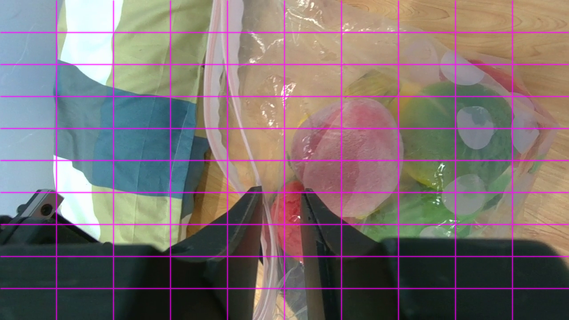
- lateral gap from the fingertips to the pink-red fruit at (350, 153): 4.0 cm right
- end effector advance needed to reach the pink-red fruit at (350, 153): 2.2 cm
